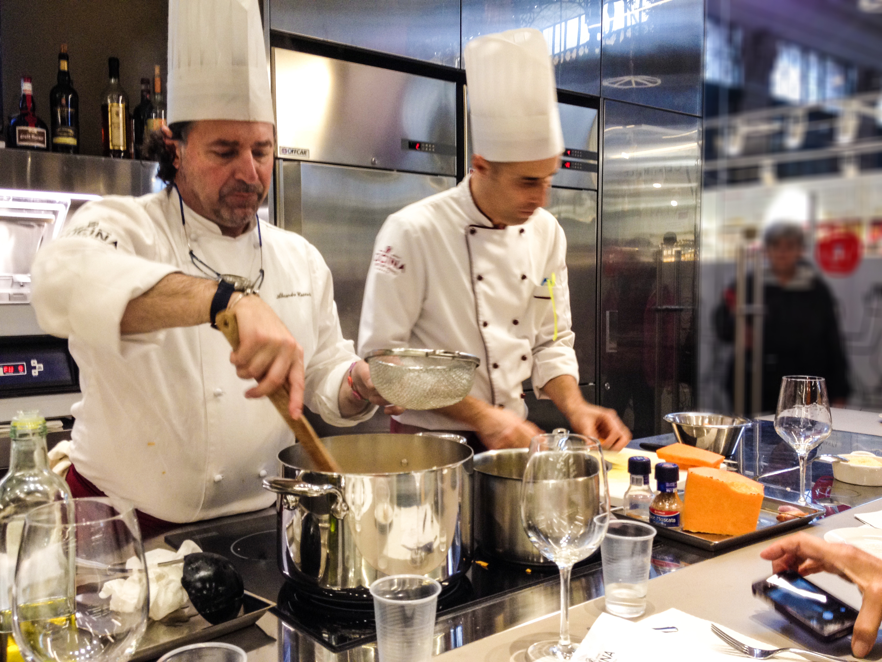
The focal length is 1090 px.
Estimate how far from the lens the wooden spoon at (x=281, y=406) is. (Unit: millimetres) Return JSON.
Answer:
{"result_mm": 1528}
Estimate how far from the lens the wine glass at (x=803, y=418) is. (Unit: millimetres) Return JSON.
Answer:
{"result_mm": 2016}
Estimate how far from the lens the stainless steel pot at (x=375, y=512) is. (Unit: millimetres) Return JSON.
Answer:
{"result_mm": 1465}
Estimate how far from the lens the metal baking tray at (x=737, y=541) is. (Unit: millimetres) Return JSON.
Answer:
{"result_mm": 1759}
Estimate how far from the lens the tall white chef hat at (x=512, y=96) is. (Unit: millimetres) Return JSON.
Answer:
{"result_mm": 2403}
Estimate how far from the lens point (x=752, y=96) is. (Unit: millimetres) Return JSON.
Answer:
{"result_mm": 1437}
